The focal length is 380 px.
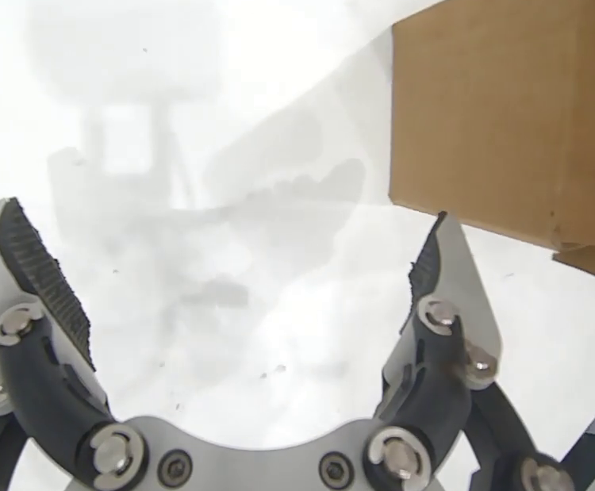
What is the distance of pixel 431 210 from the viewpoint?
0.162 m

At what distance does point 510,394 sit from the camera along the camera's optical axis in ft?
0.856

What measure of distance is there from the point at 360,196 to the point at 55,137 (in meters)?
0.133

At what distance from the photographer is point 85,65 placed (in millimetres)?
125

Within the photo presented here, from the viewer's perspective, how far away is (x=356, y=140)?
174 mm

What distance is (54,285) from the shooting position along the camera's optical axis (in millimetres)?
87

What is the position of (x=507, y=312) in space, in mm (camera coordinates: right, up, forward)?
(123, -39, 240)

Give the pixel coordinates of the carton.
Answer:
(552, 117)

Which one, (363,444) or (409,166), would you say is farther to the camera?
(409,166)

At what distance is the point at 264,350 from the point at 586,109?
0.496 ft

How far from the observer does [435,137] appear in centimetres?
15.3

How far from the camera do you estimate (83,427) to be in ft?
0.211

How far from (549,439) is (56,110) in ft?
1.189

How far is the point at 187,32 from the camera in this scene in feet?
0.444

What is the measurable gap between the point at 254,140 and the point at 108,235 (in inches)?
2.82

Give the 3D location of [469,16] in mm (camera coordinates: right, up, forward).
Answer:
(60, 79, 128)

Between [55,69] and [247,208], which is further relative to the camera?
[247,208]

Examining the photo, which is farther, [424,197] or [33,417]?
[424,197]
